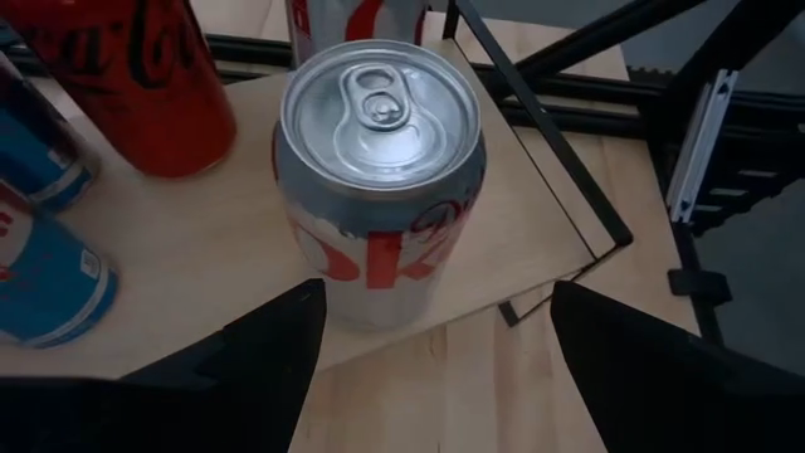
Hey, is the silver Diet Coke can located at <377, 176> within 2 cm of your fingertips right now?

no

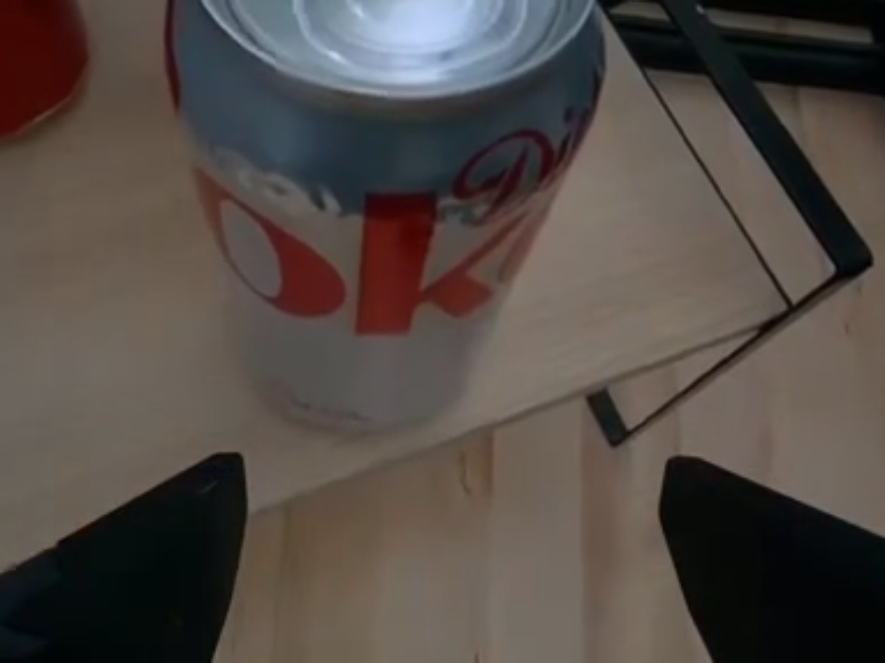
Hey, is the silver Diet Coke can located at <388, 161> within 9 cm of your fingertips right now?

yes

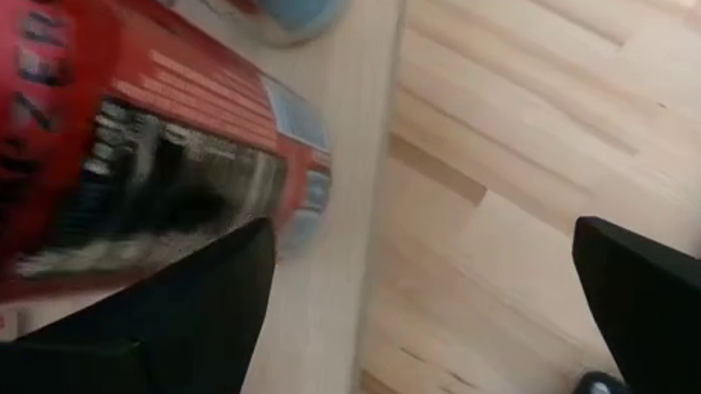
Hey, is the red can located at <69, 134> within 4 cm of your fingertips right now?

no

